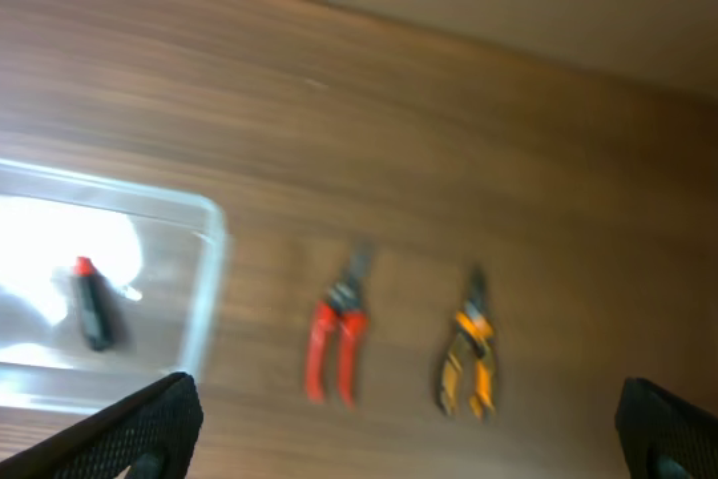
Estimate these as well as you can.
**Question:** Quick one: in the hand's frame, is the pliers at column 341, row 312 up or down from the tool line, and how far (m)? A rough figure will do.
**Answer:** down by 0.20 m

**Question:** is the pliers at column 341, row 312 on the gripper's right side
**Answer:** no

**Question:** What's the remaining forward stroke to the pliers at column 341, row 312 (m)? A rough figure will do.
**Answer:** roughly 0.32 m

